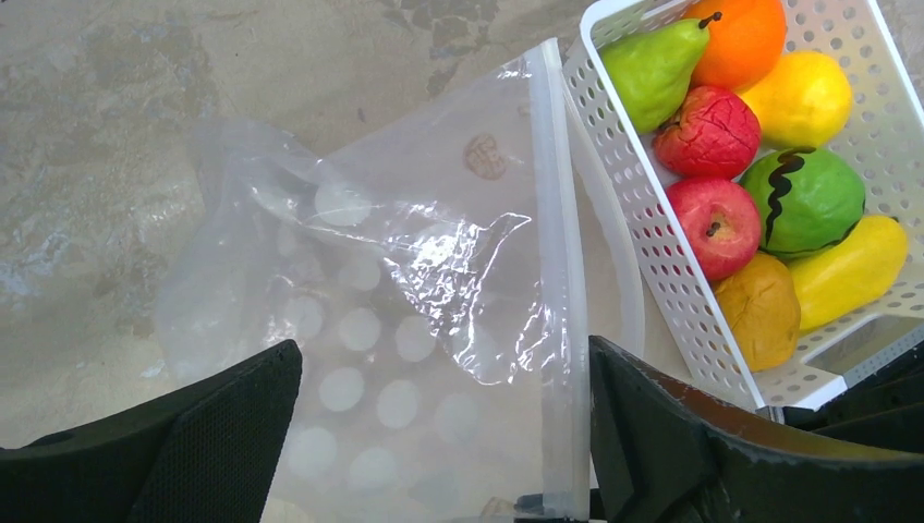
Which of these is nearer to the robot's fingertips: the green pear near (x=649, y=59) or the dimpled orange near (x=749, y=32)? Answer in a sentence.
Of the two candidates, the green pear near (x=649, y=59) and the dimpled orange near (x=749, y=32), the one nearest the TCP is the green pear.
Along the approach vector, what's the offset from the TCP to the wrinkled red fruit near (x=707, y=141)? Answer in a sentence.
The approach-axis offset between the TCP and the wrinkled red fruit near (x=707, y=141) is 7.7 in.
what sideways move puts the gripper in line with the wrinkled red fruit near (x=707, y=141)? Answer in a sentence.
With respect to the gripper tips, the lateral displacement of the wrinkled red fruit near (x=707, y=141) is 6.8 in to the right.
